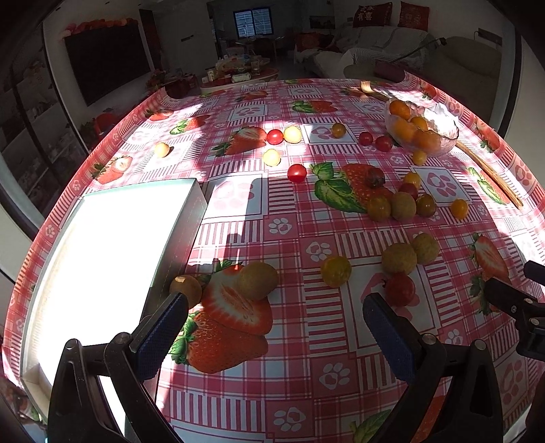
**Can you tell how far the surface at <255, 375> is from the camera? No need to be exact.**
about 111 mm

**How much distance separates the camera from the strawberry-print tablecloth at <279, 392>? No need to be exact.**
about 103 mm

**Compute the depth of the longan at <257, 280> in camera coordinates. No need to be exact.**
about 133 mm

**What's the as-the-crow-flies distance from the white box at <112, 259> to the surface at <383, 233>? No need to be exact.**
about 238 mm

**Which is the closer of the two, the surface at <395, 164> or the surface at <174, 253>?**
the surface at <174, 253>

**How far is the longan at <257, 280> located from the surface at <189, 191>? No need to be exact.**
about 98 mm

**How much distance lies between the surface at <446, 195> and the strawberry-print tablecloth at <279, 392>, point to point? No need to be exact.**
about 255 mm

